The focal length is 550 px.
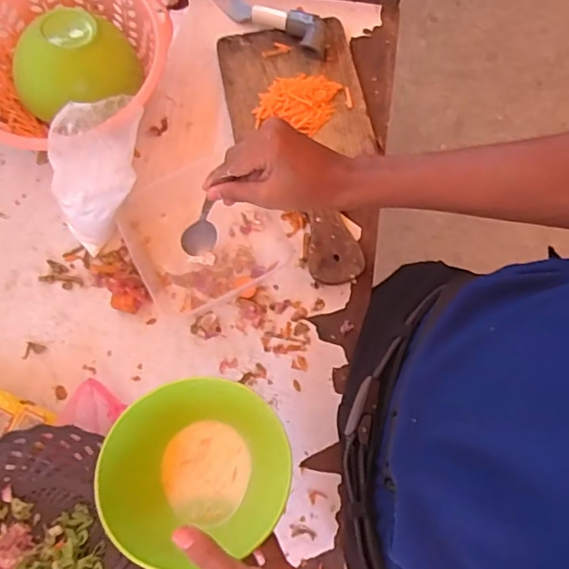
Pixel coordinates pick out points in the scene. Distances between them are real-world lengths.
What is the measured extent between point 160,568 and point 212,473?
0.10 m

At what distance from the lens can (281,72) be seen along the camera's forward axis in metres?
0.70

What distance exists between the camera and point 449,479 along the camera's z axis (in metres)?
0.29

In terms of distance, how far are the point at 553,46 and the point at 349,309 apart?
4.489 feet

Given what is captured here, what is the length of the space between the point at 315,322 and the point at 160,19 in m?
0.39

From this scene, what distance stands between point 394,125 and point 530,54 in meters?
0.46

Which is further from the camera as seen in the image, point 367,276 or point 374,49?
point 374,49

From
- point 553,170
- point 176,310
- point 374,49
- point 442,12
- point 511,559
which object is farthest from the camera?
point 442,12

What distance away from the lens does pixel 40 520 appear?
0.55m

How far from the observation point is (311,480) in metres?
0.59

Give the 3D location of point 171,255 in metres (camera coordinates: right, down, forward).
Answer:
(-0.135, -0.035, 0.661)

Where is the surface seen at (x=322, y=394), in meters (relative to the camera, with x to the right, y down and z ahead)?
(0.042, 0.122, 0.612)

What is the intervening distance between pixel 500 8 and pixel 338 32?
1.22 metres

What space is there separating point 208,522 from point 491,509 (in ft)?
0.95

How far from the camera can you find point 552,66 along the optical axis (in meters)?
1.57

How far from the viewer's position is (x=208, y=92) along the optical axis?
2.319 feet

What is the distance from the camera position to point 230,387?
0.47 metres

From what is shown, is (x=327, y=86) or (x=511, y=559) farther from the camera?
(x=327, y=86)

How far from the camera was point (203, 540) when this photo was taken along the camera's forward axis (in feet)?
1.26

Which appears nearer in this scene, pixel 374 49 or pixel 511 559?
pixel 511 559

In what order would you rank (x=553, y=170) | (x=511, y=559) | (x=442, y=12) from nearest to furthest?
(x=511, y=559) → (x=553, y=170) → (x=442, y=12)

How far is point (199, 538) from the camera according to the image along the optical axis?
0.38 metres

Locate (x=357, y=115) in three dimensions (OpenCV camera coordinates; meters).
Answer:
(0.090, -0.210, 0.685)
